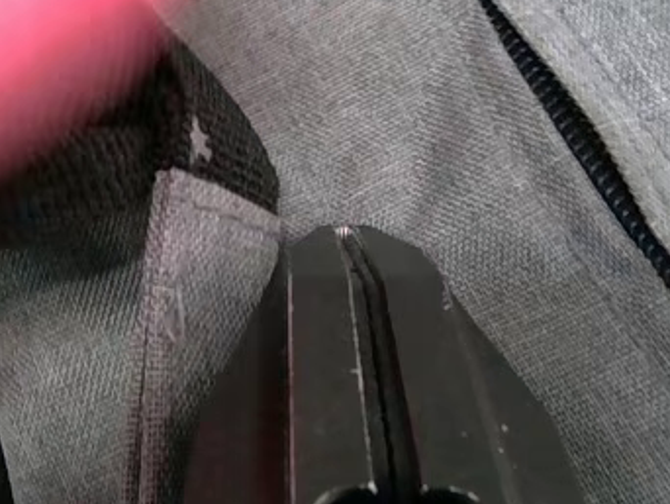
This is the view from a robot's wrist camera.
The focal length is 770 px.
Depth-wise, which is further back, point column 394, row 201 or point column 541, row 467? point column 394, row 201
Can you tell how far point column 46, row 481 is from the camera, in inches? 3.9 inches
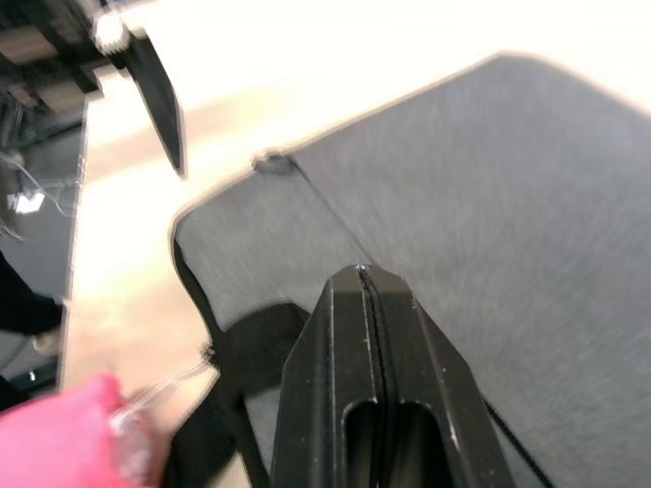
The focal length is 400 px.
Depth-wise, which is further back, point column 573, row 342 or point column 151, row 88? point column 151, row 88
Can you tell how far point column 479, row 121 is from the camera, in inches? 8.7 inches
